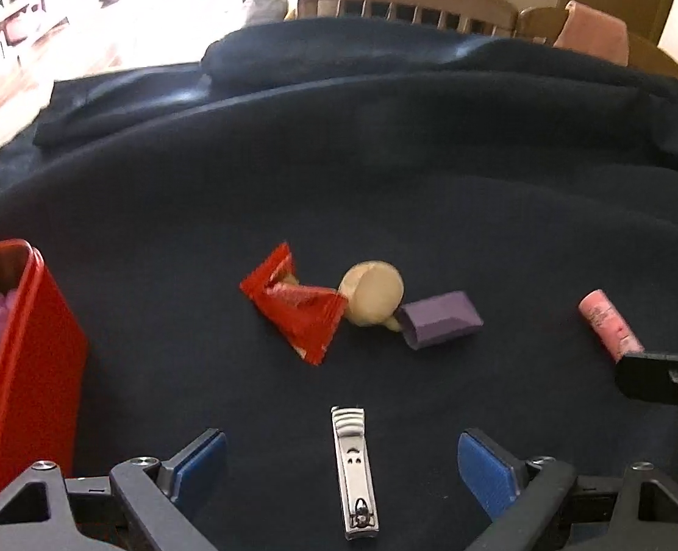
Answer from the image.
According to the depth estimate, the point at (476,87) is 0.30 m from the camera.
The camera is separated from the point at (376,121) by 0.29 m.
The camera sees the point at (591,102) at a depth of 0.33 m.
